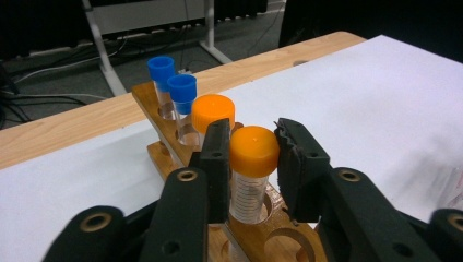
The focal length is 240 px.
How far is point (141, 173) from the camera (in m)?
0.236
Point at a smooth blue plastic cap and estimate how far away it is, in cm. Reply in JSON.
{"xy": [180, 82], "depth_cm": 14.0}
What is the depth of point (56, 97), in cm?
134.4
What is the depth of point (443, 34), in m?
0.850
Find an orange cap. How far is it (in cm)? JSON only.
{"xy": [254, 149], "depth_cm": 8.8}
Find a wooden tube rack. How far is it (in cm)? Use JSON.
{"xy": [274, 240], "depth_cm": 11.3}
